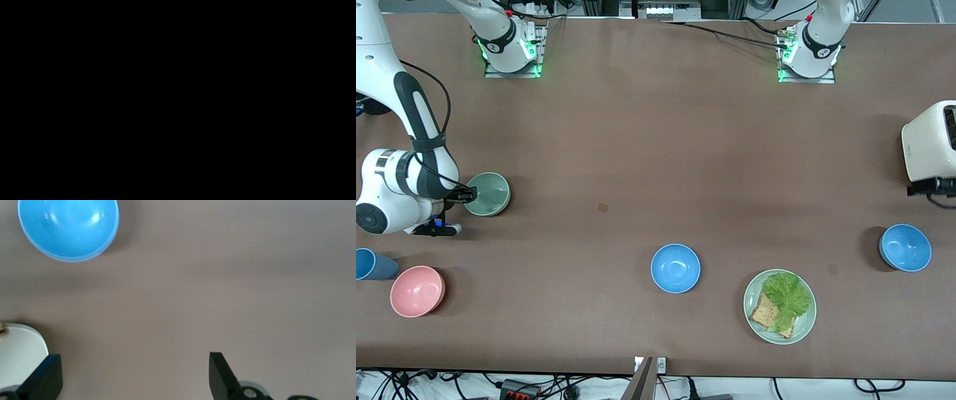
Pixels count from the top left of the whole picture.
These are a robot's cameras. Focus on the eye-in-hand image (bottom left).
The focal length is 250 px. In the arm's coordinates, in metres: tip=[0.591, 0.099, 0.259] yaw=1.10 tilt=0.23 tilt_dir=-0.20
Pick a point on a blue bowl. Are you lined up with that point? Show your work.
Blue bowl: pixel (68, 210)
Going straight down, the gripper lands at: (135, 253)
Offset right in the picture ≈ -0.101 m
Offset up in the picture ≈ 0.073 m
Picture right, in the arm's axes = (cos(yaw), sin(yaw)) = (cos(1.10), sin(1.10)) = (0.454, 0.891)
Picture up, in the arm's axes = (-sin(yaw), cos(yaw)) = (-0.891, 0.454)
Move = offset right · picture right + offset up · picture up = -0.101 · (0.454, 0.891) + 0.073 · (-0.891, 0.454) = (-0.111, -0.057) m
Goal = tip + move = (0.591, 0.099) + (-0.111, -0.057) = (0.480, 0.042) m
Length of the move = √((-0.111)² + (-0.057)²) = 0.125 m
Lined up (within 0.02 m)? 0.125 ≥ 0.02, so no
